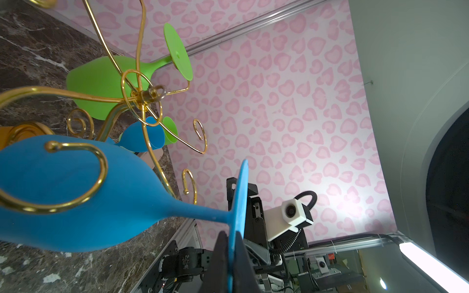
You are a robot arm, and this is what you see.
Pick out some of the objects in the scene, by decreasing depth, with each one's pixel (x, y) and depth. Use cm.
blue cup: [132, 139], 42.6 cm
green plastic wine glass: [99, 77], 23.5 cm

